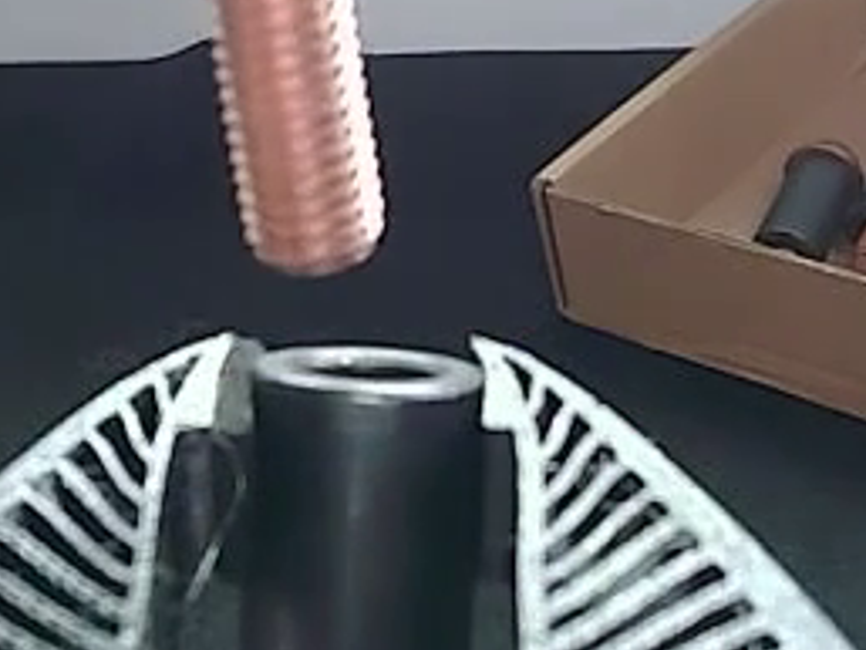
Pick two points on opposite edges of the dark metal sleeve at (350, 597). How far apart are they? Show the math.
Real span: about 1.9 cm
Opposite edges: (244, 594), (470, 602)
Span in pixels = sqrt((470 - 244)^2 + (602 - 594)^2) = 226 px
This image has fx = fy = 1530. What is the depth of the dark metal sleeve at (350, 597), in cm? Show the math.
Depth = focal length * real span / span in pixels = 1530 * 1.9 / 226 = 12.9 cm
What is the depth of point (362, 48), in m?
0.563
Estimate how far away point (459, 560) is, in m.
0.125
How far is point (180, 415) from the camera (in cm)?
12.2
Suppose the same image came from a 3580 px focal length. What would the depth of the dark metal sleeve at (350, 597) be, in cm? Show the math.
Depth = focal length * real span / span in pixels = 3580 * 1.9 / 226 = 30.1 cm
